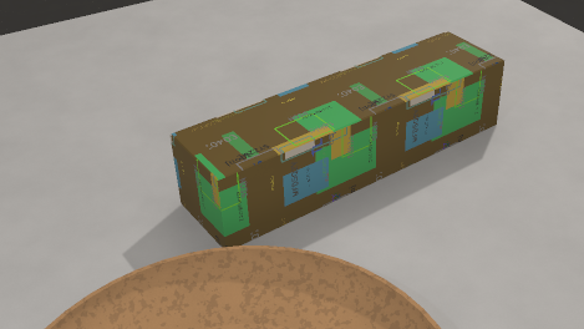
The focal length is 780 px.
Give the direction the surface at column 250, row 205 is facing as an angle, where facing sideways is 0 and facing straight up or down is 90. Roughly 0 degrees.
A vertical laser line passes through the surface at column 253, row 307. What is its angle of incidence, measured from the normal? Roughly 18 degrees.
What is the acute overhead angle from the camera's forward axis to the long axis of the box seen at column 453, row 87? Roughly 58 degrees.
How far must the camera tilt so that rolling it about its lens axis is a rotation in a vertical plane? Roughly 36 degrees.
